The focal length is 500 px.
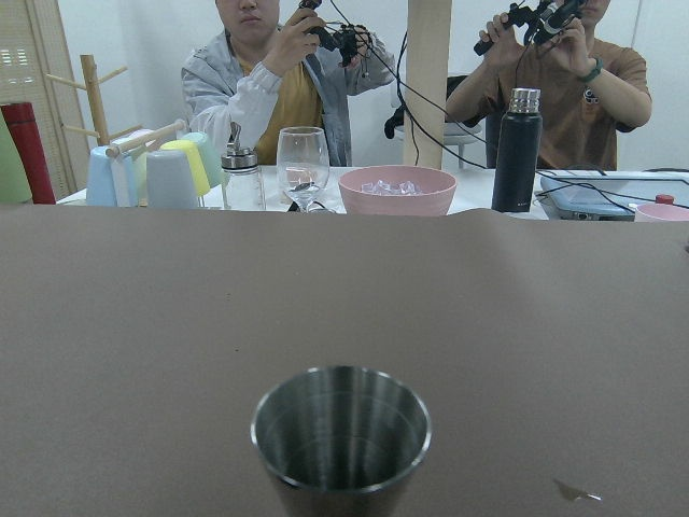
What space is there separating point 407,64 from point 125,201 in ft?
2.268

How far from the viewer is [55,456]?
274mm

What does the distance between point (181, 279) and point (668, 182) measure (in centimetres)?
100.5

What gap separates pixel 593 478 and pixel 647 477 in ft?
0.092

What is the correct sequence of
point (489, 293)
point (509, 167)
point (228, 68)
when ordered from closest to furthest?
point (489, 293) → point (509, 167) → point (228, 68)

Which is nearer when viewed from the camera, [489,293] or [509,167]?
[489,293]

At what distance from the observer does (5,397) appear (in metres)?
0.319

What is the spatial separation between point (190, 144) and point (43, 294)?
0.410 meters

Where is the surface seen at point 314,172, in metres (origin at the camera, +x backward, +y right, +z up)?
(-0.700, -0.042, 0.124)

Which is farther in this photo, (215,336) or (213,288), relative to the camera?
(213,288)

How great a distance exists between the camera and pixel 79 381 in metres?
0.334

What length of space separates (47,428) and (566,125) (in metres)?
1.571

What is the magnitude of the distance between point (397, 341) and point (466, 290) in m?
0.108

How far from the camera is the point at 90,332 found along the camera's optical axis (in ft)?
1.281

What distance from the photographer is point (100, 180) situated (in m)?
0.729

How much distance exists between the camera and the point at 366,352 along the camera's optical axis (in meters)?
0.362

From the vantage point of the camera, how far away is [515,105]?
87.7 cm

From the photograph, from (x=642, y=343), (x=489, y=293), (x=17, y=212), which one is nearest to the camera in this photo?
(x=642, y=343)

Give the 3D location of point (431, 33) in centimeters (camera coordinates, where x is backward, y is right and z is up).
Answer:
(-108.0, 18.6, 49.1)

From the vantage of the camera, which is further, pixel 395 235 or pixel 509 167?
pixel 509 167

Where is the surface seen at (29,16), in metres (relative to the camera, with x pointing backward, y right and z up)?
(-1.615, -1.025, 0.795)

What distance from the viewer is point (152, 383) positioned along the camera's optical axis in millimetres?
331

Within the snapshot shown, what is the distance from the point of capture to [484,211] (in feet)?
2.068
